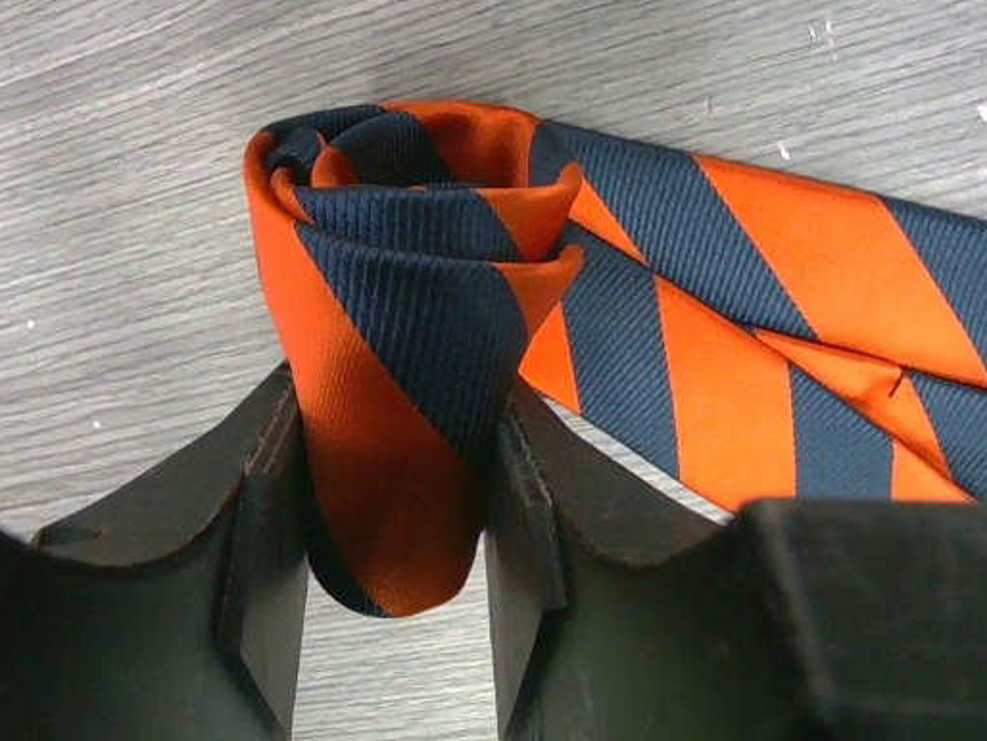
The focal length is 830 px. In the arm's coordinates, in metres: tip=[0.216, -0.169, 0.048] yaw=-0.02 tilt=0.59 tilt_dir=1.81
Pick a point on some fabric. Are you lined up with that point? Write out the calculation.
Fabric: pixel (824, 338)
Spot straight below the gripper: (394, 384)
Offset right in the image ≈ 0.082 m
Offset up in the image ≈ 0.002 m
Image right, in the arm's axes = (cos(yaw), sin(yaw)) = (cos(-0.02), sin(-0.02)) = (1.000, -0.020)
Image up, in the arm's axes = (-sin(yaw), cos(yaw)) = (0.020, 1.000)
Move = offset right · image right + offset up · image up = 0.082 · (1.000, -0.020) + 0.002 · (0.020, 1.000) = (0.082, 0.000) m
New position = tip + move = (0.216, -0.169) + (0.082, 0.000) = (0.298, -0.169) m
Length of the move = √(0.082² + 0.000²) = 0.082 m
Lined up (within 0.02 m)? 0.082 ≥ 0.02, so no
